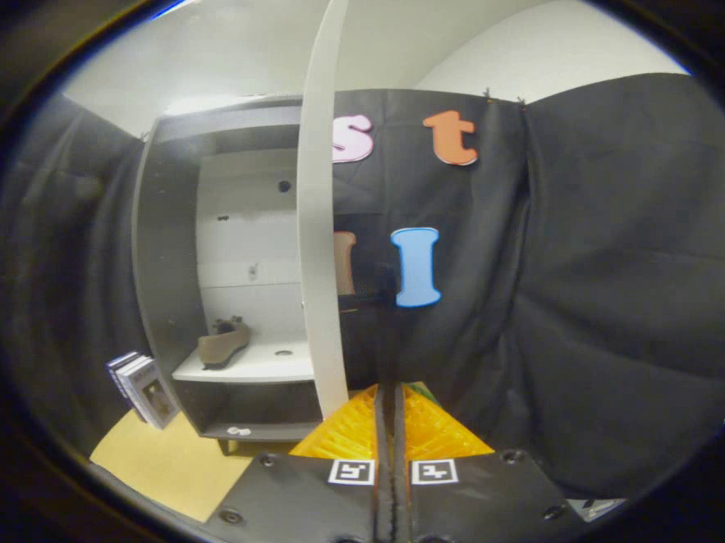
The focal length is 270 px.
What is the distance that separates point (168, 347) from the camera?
1.419ft

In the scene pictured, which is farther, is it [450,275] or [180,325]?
[450,275]

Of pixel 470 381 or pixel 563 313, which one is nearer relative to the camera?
pixel 563 313

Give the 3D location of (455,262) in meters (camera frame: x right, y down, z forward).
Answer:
(0.301, -0.037, 0.841)

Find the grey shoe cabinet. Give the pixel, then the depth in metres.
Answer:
(167, 244), 0.484 metres

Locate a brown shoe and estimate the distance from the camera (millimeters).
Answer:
(224, 343), 498 millimeters

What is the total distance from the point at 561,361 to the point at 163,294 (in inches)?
42.86

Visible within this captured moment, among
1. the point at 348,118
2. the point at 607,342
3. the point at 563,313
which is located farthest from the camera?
the point at 348,118

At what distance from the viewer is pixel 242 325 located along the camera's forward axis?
2.067ft

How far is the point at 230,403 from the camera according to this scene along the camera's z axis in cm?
58.5

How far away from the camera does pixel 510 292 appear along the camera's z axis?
2.773ft

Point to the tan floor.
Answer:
(170, 467)

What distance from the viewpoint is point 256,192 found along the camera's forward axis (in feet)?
2.259

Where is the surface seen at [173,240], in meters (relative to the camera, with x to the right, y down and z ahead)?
(-0.449, -0.086, 0.519)

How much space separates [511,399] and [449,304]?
1.837 feet

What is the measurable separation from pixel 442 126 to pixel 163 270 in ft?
3.110

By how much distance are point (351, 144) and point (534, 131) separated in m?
0.675

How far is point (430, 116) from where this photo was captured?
2.545ft

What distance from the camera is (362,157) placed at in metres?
0.813

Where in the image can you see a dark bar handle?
(368, 298)

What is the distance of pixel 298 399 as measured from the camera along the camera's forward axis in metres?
0.639
